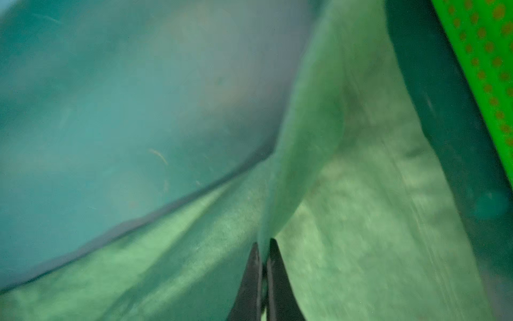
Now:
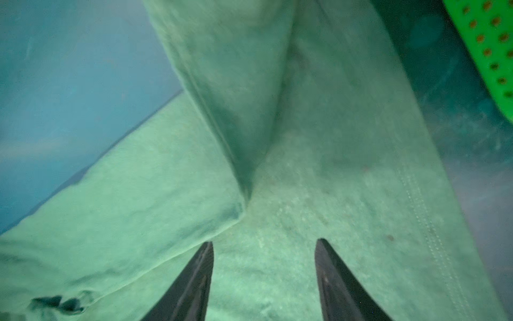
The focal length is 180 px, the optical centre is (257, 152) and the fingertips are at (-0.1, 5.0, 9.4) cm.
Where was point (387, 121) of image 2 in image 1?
[446, 279]
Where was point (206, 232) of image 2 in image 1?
out of view
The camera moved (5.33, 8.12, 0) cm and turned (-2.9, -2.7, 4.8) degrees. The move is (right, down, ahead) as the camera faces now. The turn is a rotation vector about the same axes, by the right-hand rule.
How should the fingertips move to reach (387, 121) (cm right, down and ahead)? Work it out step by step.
Same point in image 1: (446, 279)
Lens distortion: small
Without the rotation = (446, 279) rotated by (2.9, 2.7, -4.8) degrees = (468, 255)
Disparity in y = 255 − 121 = 134 px
Pixels from centre = 255 − 152 = 103 px
Depth = (focal length × move down − pixels from centre × move ahead) ÷ disparity = (180 × 8.12 − 103 × 0) ÷ 134 = (1461.6 − 0) ÷ 134 = 1461.6 ÷ 134 = 10.9 cm
Right of the camera ≈ 7.9 cm
Down from the camera ≈ -1.7 cm
From the fingertips = (right, down, depth) − fingertips = (7.9, -1.7, 10.9) − (-0.1, 5.0, 9.4) = (8.0, -6.7, 1.5) cm
Between the fingers? no
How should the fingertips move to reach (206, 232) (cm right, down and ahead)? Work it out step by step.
Same point in image 1: out of view, so can't triangulate
Depth ≈ 16.3 cm
Right of the camera ≈ -4.6 cm
Down from the camera ≈ 6.8 cm
From the fingertips = (right, down, depth) − fingertips = (-4.6, 6.8, 16.3) − (-0.1, 5.0, 9.4) = (-4.5, 1.8, 6.9) cm
Between the fingers? no
